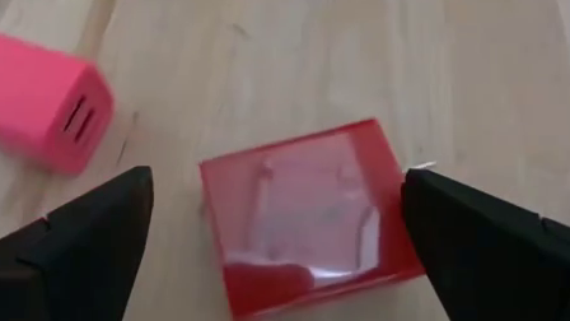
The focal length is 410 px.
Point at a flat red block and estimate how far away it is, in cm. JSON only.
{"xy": [309, 218], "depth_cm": 10.6}
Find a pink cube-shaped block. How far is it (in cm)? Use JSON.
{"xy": [23, 103], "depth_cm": 11.7}
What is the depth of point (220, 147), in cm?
14.3
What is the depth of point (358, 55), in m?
0.157
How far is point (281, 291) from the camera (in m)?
0.099
